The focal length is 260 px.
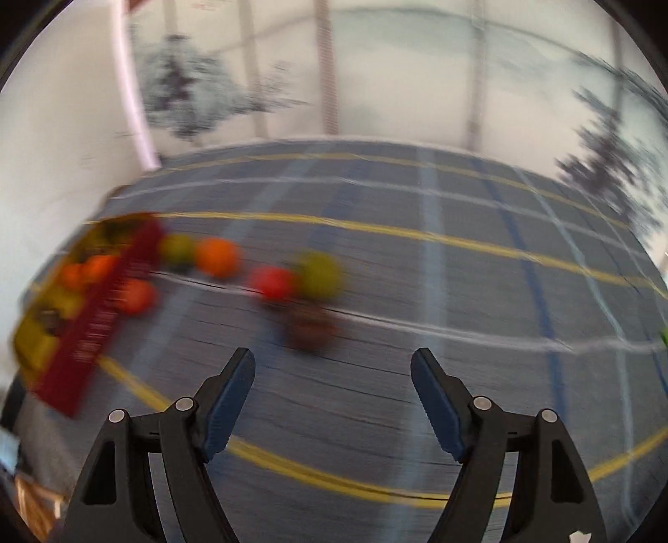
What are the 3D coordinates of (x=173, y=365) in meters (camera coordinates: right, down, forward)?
(-0.116, 0.061, 0.155)

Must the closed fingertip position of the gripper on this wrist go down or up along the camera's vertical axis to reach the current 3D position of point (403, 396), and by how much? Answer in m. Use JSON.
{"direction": "down", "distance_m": 0.030}

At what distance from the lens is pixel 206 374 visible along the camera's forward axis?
151 mm

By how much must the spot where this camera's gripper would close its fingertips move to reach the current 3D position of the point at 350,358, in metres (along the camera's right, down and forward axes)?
(0.010, 0.011, 0.028)

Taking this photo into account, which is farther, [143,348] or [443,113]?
[443,113]

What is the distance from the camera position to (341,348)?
16.3cm

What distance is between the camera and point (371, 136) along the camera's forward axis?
0.789 meters

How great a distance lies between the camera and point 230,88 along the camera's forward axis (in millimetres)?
922

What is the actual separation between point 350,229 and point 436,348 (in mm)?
147

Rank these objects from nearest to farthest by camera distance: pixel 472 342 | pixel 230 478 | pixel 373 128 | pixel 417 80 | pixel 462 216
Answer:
pixel 230 478 → pixel 472 342 → pixel 462 216 → pixel 417 80 → pixel 373 128

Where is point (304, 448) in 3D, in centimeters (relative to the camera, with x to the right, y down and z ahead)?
(-1.5, 9.0, 11.9)

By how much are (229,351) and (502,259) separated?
0.253 metres

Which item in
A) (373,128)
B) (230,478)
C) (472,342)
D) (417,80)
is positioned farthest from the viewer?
(373,128)

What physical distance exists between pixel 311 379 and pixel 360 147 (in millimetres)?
450

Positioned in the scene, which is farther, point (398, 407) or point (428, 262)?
point (428, 262)

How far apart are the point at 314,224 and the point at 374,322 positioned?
134mm

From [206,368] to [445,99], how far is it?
35.36 inches

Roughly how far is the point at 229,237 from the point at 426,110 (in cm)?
76.6

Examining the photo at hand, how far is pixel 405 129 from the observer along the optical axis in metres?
0.728

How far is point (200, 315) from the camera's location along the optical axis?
0.187 metres

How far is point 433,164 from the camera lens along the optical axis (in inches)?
14.98

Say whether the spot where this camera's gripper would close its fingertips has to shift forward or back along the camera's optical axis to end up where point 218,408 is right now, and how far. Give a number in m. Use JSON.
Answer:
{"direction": "back", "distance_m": 0.058}

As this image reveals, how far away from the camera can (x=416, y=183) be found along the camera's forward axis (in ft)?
1.063

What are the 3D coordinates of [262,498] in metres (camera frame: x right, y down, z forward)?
(-0.037, 0.115, 0.097)

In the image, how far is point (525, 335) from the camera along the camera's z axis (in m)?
0.152

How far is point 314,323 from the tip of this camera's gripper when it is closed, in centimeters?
3.1

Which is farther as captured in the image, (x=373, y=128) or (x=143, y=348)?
(x=373, y=128)
